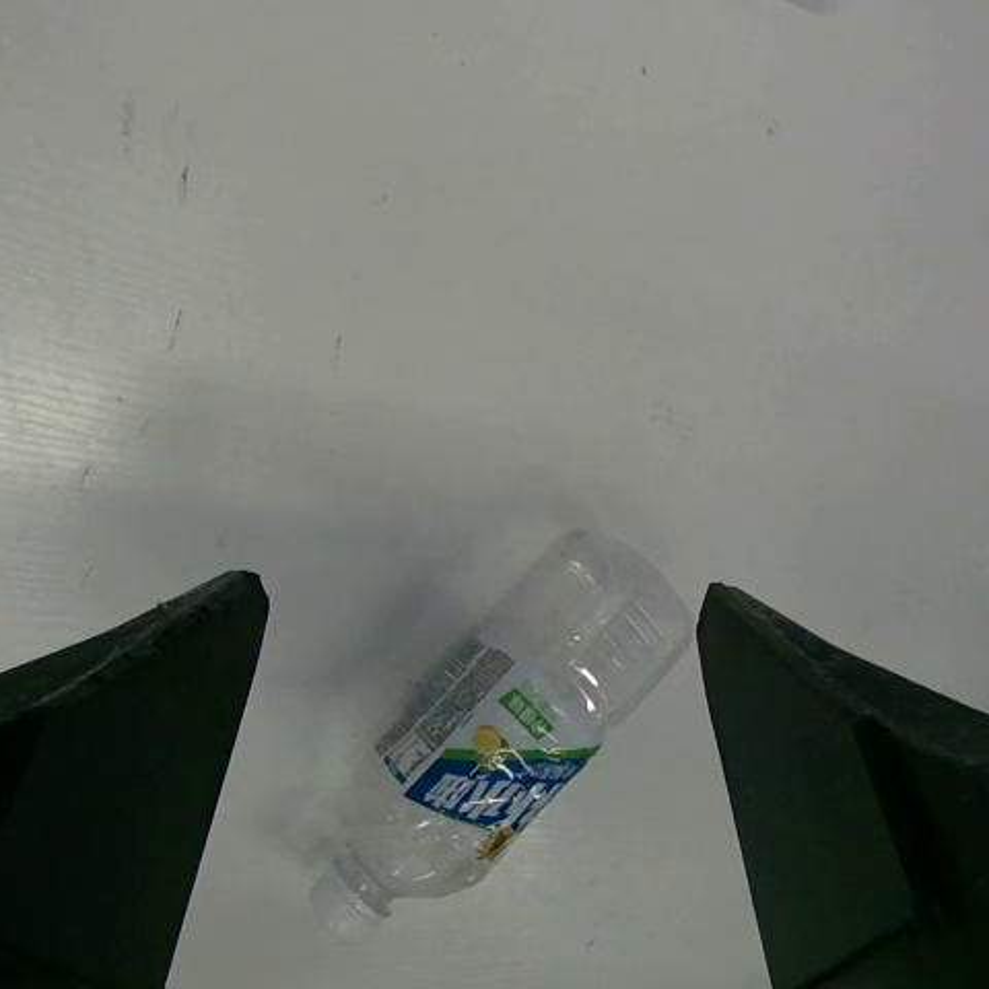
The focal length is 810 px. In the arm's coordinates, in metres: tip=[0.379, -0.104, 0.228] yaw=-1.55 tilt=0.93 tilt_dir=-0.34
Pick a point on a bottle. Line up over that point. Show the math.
Bottle: pixel (503, 726)
Going straight down, the gripper lands at: (285, 527)
Error right in the picture ~ 0.072 m
Error up in the picture ~ -0.076 m
Picture right, in the arm's axes = (cos(yaw), sin(yaw)) = (cos(-1.55), sin(-1.55)) = (0.021, -1.000)
Picture up, in the arm's axes = (-sin(yaw), cos(yaw)) = (1.000, 0.021)
Move = error right * picture right + error up * picture up = 0.072 * (0.021, -1.000) + (-0.076) * (1.000, 0.021) = (-0.074, -0.074) m
New position = tip + move = (0.379, -0.104) + (-0.074, -0.074) = (0.305, -0.178) m
Distance to move = sqrt((-0.074)**2 + (-0.074)**2) = 0.105 m
Lined up already (within 0.02 m)? 0.105 >= 0.02, so no
